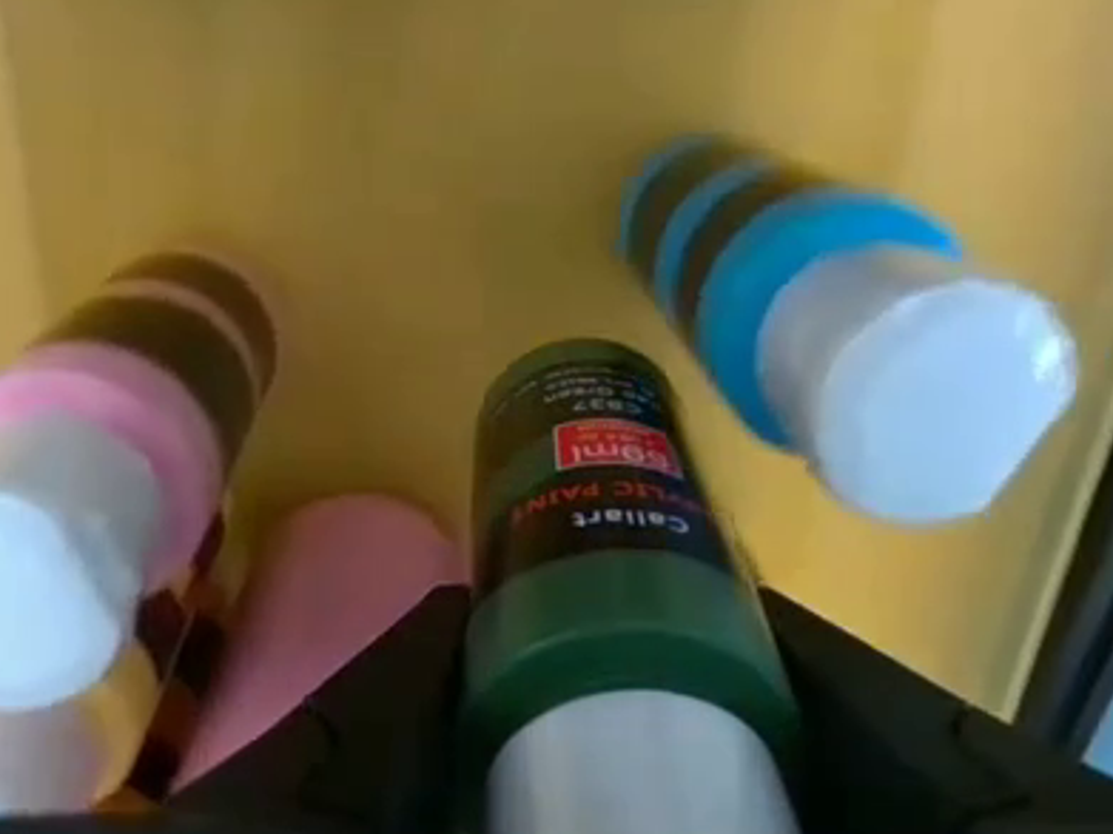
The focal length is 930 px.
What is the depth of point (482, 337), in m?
0.190
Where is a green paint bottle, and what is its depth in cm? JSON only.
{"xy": [616, 576], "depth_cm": 8.5}
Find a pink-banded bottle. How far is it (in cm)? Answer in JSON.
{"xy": [61, 522], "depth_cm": 9.3}
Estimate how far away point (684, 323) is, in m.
0.131
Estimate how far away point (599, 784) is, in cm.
6.9
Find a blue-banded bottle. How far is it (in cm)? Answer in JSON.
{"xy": [829, 320], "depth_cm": 9.5}
